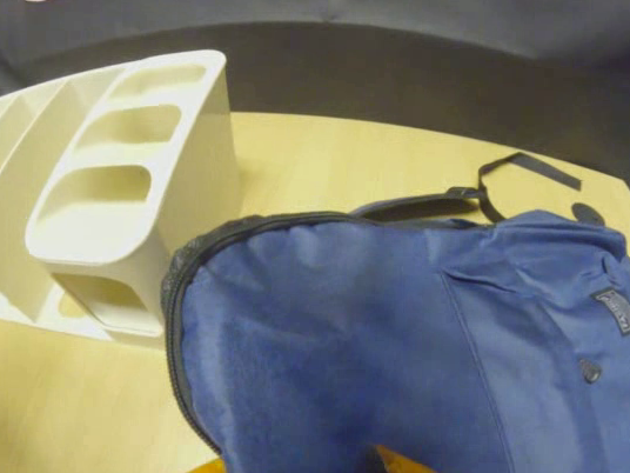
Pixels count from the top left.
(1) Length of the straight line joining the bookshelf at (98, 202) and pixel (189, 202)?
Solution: 7.2 cm
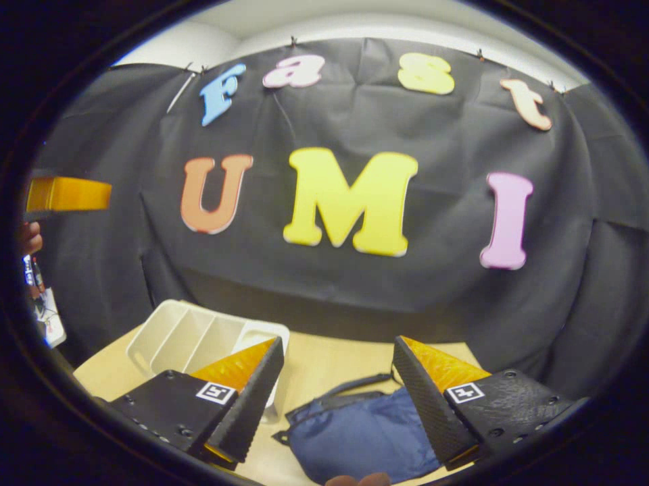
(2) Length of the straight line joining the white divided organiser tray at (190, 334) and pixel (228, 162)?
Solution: 59.2 cm
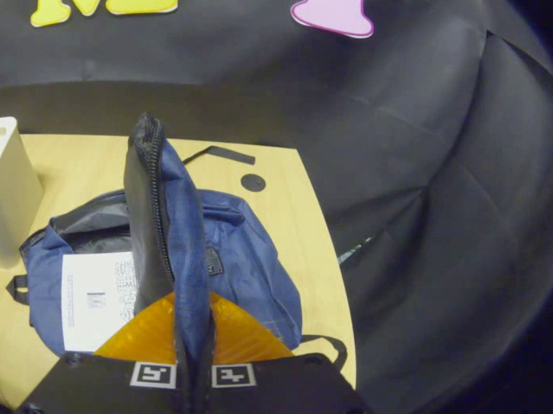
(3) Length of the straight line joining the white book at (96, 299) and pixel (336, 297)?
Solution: 39.0 cm
